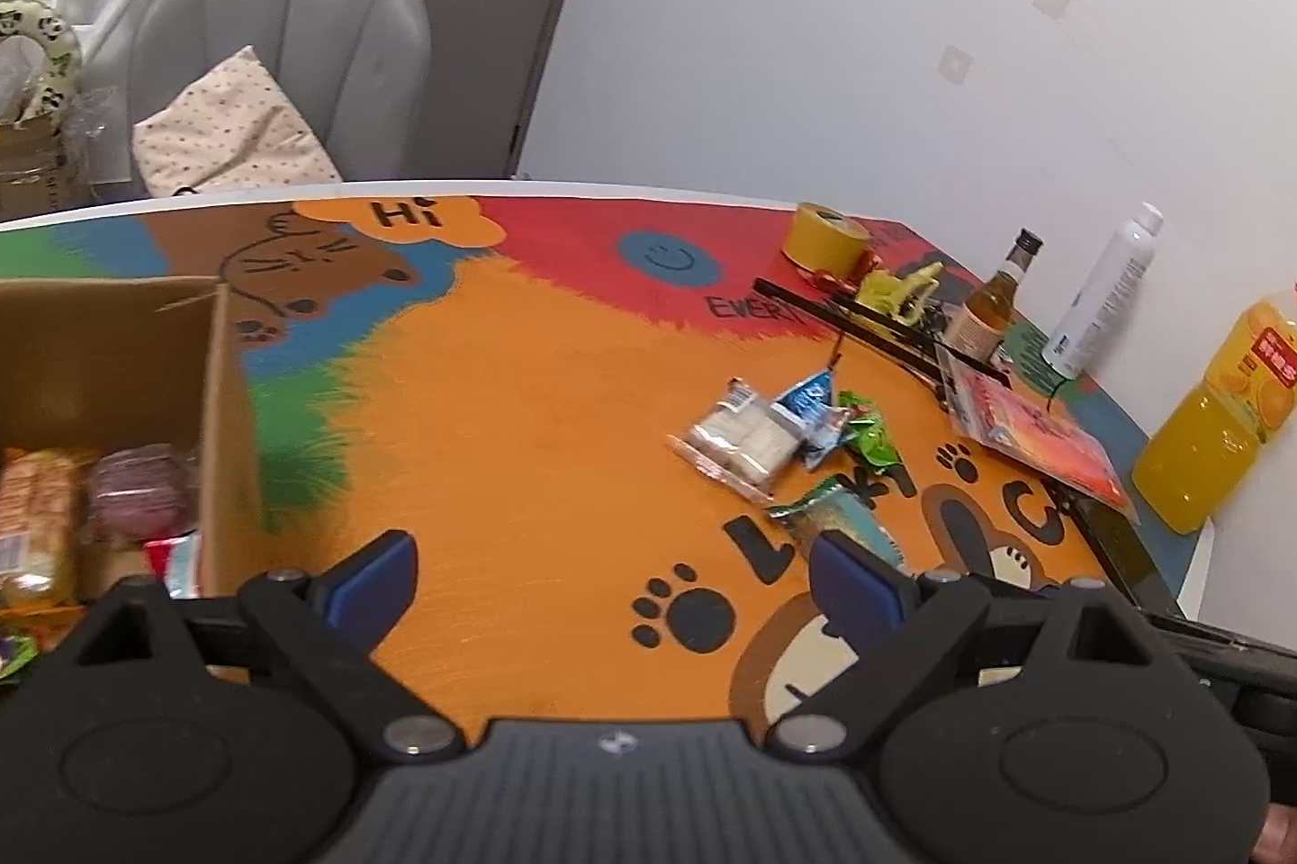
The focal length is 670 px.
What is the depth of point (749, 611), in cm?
30.5
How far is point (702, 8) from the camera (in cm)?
132.8
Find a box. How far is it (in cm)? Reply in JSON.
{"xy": [100, 336], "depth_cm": 20.3}
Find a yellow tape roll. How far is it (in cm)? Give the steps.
Position in the image: (825, 242)
Endpoints: (790, 229), (861, 257)
Span in the image = sqrt((861 - 790)^2 + (257 - 229)^2) = 76 px
Real span: about 7.6 cm
Distance from the camera = focal length * real span / span in the image = 670 * 7.6 / 76 = 67.0 cm
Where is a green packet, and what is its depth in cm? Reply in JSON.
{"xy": [865, 437], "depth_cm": 40.9}
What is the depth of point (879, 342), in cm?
54.6
